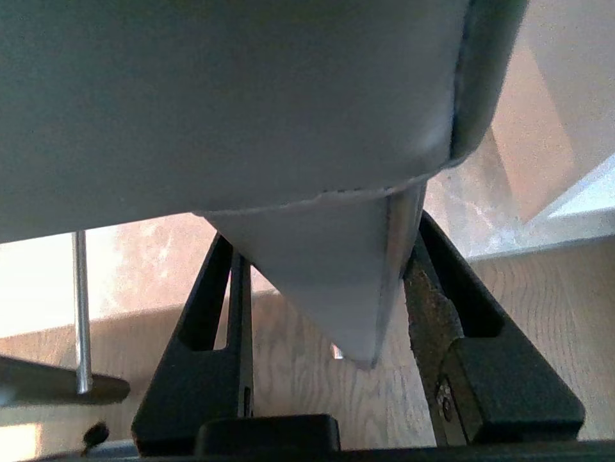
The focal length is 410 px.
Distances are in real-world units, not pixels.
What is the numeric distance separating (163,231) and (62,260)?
18.6 cm

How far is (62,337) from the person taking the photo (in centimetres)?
63.5

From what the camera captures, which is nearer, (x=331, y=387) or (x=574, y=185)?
(x=574, y=185)

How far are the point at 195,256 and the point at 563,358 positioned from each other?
52.9 centimetres

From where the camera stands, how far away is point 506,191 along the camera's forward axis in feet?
1.98

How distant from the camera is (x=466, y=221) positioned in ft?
1.97

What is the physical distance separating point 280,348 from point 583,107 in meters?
0.45

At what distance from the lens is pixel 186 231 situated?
65.9cm

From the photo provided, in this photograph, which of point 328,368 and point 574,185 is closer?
point 574,185

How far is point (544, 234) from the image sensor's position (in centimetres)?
57.7

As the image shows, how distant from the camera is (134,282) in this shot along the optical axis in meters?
0.65

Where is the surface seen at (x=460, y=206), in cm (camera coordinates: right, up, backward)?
(22.3, 3.6, -60.9)

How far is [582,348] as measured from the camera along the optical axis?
52.8cm

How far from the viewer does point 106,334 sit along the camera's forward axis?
2.051ft

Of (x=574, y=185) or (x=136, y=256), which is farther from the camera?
(x=136, y=256)

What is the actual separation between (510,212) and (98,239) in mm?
651

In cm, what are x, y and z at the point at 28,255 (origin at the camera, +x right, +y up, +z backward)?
(-48.5, -4.3, -69.2)

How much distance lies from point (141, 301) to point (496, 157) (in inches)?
23.01

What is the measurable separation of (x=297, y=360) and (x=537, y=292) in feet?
1.10

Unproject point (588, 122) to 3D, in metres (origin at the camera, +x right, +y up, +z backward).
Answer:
(0.246, 0.095, -0.368)

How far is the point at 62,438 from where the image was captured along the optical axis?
58.6 centimetres
